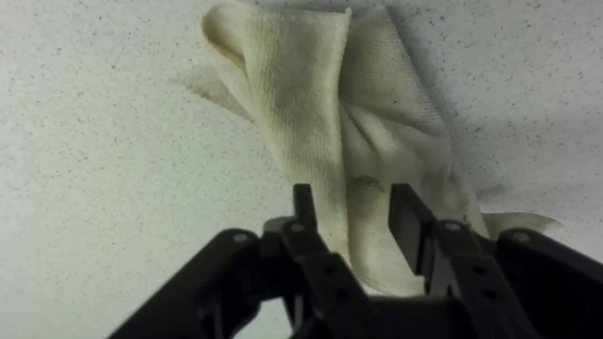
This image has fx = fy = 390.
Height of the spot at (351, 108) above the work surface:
1.0 in
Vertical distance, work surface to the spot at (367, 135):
1.4 in
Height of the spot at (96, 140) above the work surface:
0.0 in
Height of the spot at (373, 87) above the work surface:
0.7 in
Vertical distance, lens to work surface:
9.3 in
